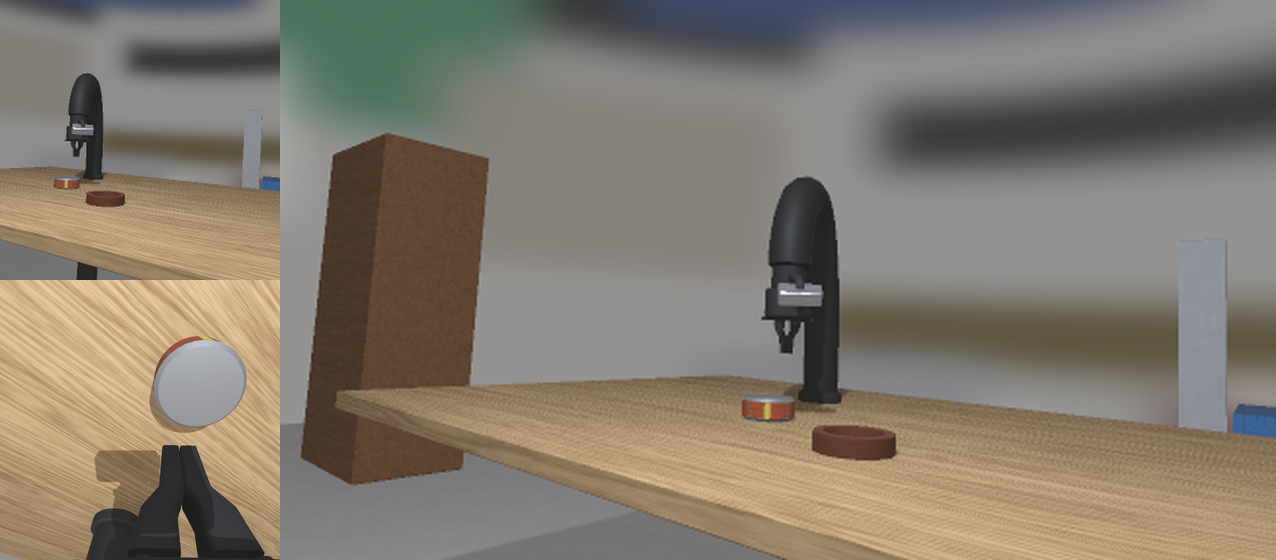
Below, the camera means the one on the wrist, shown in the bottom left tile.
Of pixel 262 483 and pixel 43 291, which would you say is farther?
pixel 262 483

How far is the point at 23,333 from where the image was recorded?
0.596 feet

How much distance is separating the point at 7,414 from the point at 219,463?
28.6 cm

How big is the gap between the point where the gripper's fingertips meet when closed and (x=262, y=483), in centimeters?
23.9

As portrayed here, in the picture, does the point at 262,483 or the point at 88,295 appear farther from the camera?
the point at 262,483

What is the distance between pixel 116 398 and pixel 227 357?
0.123 m

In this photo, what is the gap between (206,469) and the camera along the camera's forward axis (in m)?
0.254

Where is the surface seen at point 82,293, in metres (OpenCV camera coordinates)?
(-0.049, -0.109, 0.159)

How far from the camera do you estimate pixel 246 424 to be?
209mm

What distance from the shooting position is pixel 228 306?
0.490 feet

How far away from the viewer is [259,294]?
0.468 feet

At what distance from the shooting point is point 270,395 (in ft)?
0.613

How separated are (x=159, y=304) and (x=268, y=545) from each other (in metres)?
0.496

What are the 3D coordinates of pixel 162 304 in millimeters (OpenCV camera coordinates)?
(20, -102, 155)

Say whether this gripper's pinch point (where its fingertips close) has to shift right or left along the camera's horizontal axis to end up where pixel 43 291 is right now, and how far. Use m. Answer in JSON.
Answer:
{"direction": "left", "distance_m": 0.106}

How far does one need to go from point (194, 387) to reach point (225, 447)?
0.121 metres

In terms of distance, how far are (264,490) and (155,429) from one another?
212mm

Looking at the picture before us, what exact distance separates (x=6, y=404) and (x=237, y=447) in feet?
0.968

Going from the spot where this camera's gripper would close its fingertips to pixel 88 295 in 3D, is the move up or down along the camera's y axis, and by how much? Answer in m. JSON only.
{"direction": "up", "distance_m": 0.132}

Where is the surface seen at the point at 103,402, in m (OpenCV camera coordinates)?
(-0.042, -0.020, 0.213)

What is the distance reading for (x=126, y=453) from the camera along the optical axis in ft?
0.825

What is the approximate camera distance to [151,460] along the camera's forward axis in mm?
254

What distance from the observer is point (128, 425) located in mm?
226
